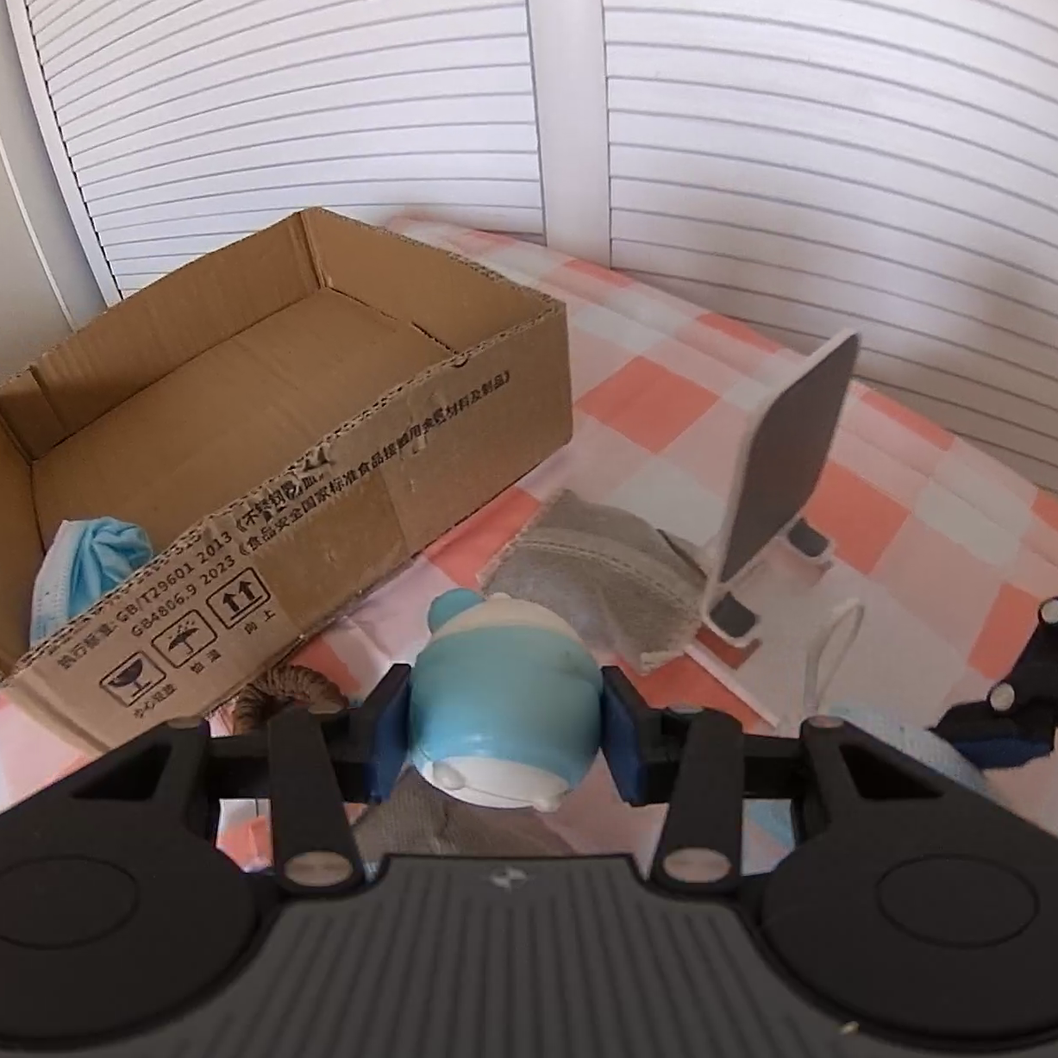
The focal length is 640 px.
(1) To reach the blue-and-white plush toy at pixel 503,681 in this image, which way should the cardboard box at pixel 301,405 go vertically?
Solution: down
(2) In the wrist camera image, does the blue-and-white plush toy need to be moved right or left to be at the blue face mask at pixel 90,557?
Solution: left
(3) Is the blue-and-white plush toy less broad than 2 cm? Reply YES or NO.
Solution: NO
(4) Moving the blue face mask so it sits at the blue-and-white plush toy: farther from the camera, or closer to the camera?
Solution: closer
(5) depth relative to the camera, the cardboard box at pixel 301,405 vs the blue face mask: farther or closer?
Solution: farther
(6) If you use the cardboard box at pixel 301,405 as a reference, is the blue-and-white plush toy on the left or the right in the photo?
Solution: right
